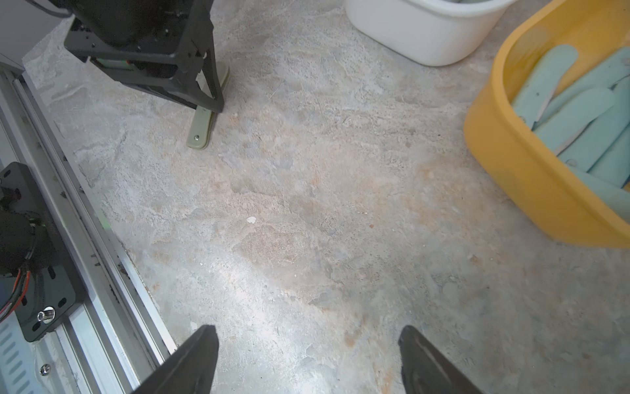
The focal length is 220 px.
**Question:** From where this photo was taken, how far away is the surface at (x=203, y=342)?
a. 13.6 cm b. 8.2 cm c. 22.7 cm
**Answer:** b

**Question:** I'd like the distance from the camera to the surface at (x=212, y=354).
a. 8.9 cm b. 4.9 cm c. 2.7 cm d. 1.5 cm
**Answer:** a

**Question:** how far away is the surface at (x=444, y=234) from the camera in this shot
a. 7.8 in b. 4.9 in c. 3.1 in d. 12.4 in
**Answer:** a

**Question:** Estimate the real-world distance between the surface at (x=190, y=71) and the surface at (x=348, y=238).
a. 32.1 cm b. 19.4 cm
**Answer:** b

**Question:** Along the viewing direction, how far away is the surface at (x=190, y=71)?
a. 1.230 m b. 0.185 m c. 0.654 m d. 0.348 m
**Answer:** b

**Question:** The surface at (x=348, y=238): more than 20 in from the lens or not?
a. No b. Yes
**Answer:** a

